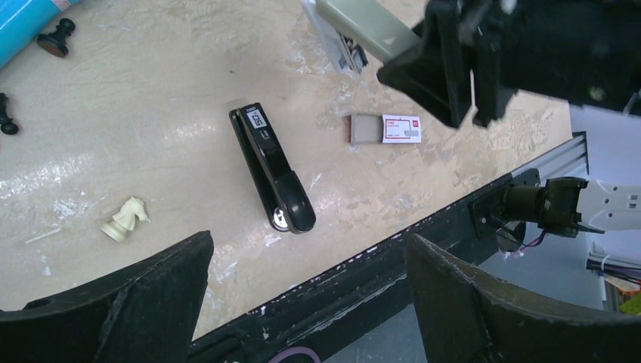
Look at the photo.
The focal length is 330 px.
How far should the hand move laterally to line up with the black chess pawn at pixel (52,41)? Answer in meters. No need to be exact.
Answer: Left: 0.22 meters
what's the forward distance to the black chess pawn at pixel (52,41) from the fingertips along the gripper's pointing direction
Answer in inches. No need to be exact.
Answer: Roughly 7 inches
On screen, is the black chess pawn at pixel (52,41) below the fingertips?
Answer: No
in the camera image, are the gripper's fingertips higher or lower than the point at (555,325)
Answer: Higher
